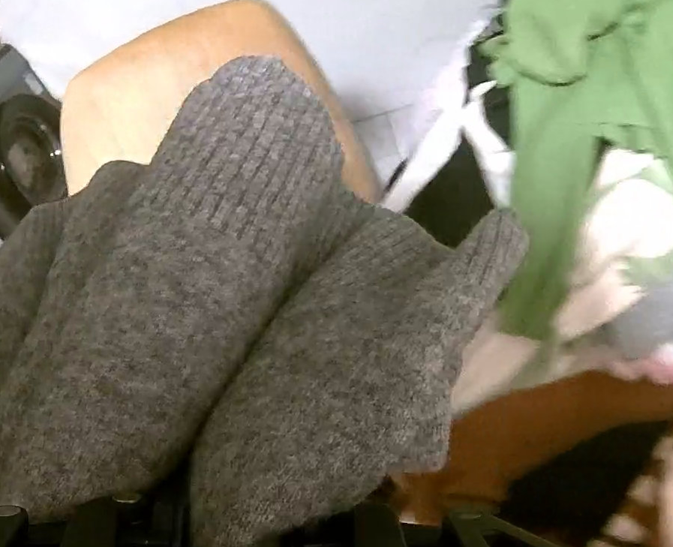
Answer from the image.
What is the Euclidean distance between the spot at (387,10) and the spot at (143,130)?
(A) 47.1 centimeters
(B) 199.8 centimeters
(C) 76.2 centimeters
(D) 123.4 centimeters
(D)
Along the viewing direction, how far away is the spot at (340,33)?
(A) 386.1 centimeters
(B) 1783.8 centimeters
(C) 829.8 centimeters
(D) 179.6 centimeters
(D)
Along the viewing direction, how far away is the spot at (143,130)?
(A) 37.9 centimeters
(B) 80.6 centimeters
(B)
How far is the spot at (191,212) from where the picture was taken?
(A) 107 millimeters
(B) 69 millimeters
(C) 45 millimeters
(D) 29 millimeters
(A)
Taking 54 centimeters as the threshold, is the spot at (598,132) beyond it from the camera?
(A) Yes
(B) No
(B)
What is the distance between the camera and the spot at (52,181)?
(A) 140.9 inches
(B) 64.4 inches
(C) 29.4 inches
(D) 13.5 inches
(B)
